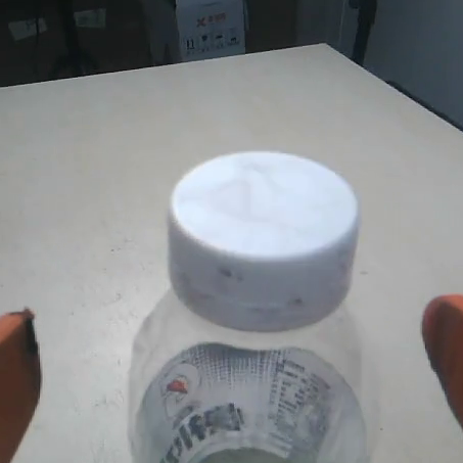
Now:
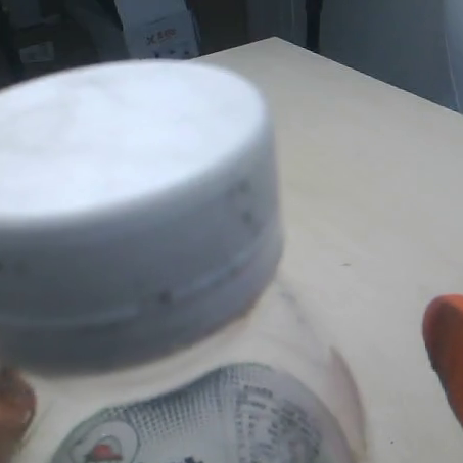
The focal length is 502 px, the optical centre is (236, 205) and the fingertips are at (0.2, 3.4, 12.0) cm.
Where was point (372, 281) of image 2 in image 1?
[382, 289]
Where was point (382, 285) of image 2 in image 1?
[390, 294]
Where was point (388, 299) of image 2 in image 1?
[393, 307]
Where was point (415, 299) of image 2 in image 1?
[416, 305]
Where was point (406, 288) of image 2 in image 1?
[410, 299]
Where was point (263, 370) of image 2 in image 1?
[306, 354]
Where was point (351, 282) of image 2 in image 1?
[363, 287]
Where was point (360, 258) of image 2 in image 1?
[375, 267]
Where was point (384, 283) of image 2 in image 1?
[392, 292]
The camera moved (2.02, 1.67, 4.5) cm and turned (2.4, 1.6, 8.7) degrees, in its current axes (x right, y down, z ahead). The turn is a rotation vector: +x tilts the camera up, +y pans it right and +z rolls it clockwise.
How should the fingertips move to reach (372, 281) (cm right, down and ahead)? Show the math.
Same point in image 1: (382, 289)
Lens distortion: small
Without the rotation = (382, 289) rotated by (-2.4, -1.6, -8.7) degrees = (380, 288)
Disparity in x = 380 - 372 = 8 px, too small to triangulate
Depth: about 35.3 cm
Right of the camera = (x - centre x) * depth / focal length = (372 - 236) * 35.3 / 502 = 9.6 cm
Down from the camera = (y - centre y) * depth / focal length = (281 - 205) * 35.3 / 502 = 5.3 cm
Offset = (right, down, depth) - fingertips = (9.6, 5.3, 35.3) - (0.2, 3.4, 12.0) = (9.4, 1.9, 23.3) cm
Would closing now pinch that exact spot? no
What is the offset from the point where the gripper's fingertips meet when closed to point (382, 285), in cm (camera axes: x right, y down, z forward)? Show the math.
Same point in image 1: (390, 294)
Lens distortion: small
Without the rotation = (390, 294) rotated by (-2.4, -1.6, -8.7) degrees = (389, 292)
Disparity in x = 389 - 382 = 7 px, too small to triangulate
Depth: about 34.8 cm
Right of the camera = (x - centre x) * depth / focal length = (382 - 236) * 34.8 / 502 = 10.1 cm
Down from the camera = (y - centre y) * depth / focal length = (285 - 205) * 34.8 / 502 = 5.5 cm
Offset = (right, down, depth) - fingertips = (10.1, 5.5, 34.8) - (0.2, 3.4, 12.0) = (9.9, 2.1, 22.8) cm
Would closing now pinch that exact spot? no
